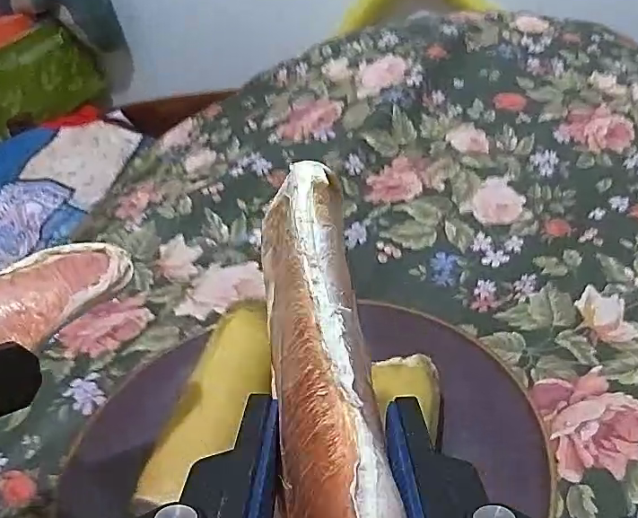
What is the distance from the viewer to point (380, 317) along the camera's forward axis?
0.252 m

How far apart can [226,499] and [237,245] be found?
0.286 metres

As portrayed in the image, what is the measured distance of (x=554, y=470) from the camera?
16.8 cm

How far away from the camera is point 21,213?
0.825 m

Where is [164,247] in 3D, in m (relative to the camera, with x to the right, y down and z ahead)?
(-0.103, -0.008, 0.362)

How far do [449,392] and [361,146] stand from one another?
23.4cm

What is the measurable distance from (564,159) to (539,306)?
0.517 feet

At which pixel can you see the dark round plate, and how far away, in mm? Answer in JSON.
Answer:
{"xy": [487, 395], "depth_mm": 205}

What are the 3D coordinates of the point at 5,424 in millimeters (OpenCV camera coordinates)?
(-162, 84, 245)

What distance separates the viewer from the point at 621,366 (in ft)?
0.737

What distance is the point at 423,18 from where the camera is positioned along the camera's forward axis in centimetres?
54.8

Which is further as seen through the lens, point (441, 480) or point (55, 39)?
point (55, 39)

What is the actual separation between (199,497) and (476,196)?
30.8 cm

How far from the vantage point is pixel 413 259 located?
31.9 cm

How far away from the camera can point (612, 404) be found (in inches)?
8.13

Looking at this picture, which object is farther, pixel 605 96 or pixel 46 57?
pixel 46 57

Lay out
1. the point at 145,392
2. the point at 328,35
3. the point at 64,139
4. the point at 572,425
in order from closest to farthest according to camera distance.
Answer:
the point at 572,425 < the point at 145,392 < the point at 64,139 < the point at 328,35

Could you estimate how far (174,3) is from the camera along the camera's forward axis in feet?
4.704
